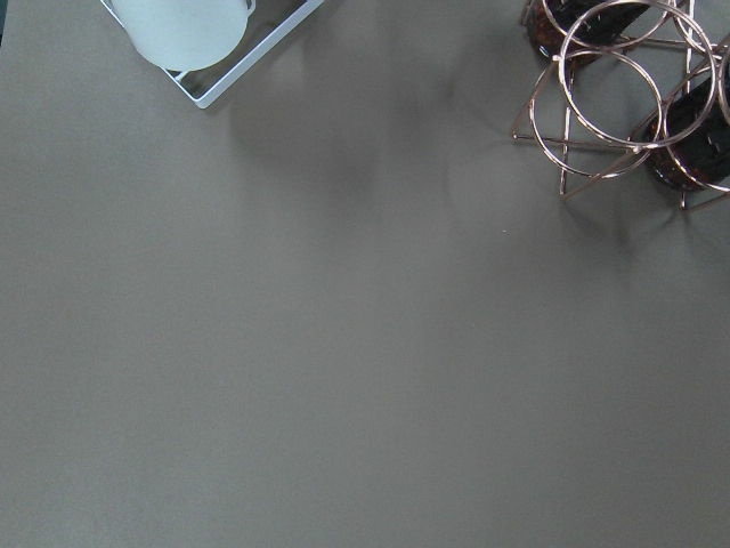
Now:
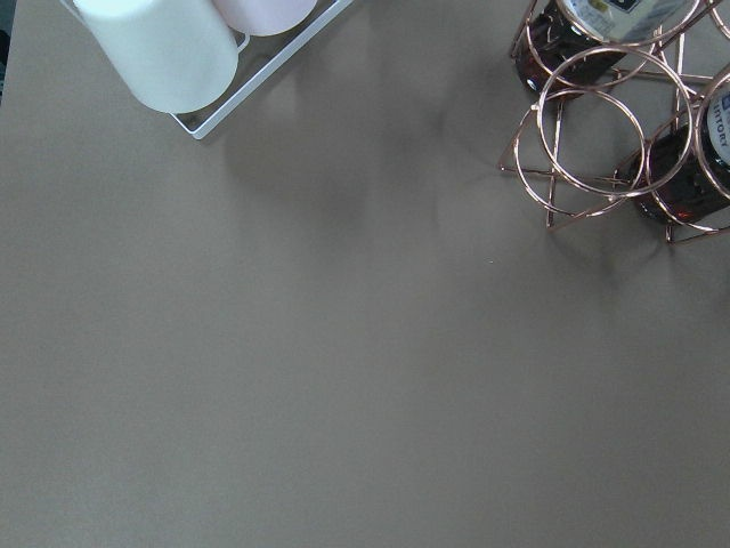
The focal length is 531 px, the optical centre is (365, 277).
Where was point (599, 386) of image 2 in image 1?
[615, 356]
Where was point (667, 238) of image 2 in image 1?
[682, 204]
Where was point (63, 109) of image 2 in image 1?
[62, 78]
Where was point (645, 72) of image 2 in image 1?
[656, 40]
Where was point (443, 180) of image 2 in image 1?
[454, 149]
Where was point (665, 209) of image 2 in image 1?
[682, 169]
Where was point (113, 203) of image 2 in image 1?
[114, 174]
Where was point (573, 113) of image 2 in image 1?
[584, 81]
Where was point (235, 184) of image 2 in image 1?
[241, 154]
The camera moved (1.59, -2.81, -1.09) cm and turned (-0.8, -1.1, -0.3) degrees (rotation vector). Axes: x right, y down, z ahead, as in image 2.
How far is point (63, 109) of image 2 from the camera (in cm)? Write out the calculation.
Same point in image 1: (62, 78)
Lens distortion: small
Corrected for the turn = (62, 78) rotated by (0.8, 1.1, 0.3) degrees = (75, 70)
Shift in y = 70 - 109 = -39 px
Pixels from centre = 70 - 277 = -207 px
Depth = (focal length * move down - pixels from centre * move ahead) / shift = (531 * (-2.81) - (-207) * (-1.09)) / (-39) = (-1492.11 - 225.63) / (-39) = -1717.74 / (-39) = 44.0 cm
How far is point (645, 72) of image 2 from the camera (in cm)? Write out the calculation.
Same point in image 1: (656, 40)
Lens distortion: small
Corrected for the turn = (656, 40) rotated by (0.8, 1.1, 0.3) degrees = (673, 30)
Shift in y = 30 - 72 = -42 px
Pixels from centre = 30 - 277 = -247 px
Depth = (focal length * move down - pixels from centre * move ahead) / shift = (531 * (-2.81) - (-247) * (-1.09)) / (-42) = (-1492.11 - 269.23) / (-42) = -1761.34 / (-42) = 41.9 cm
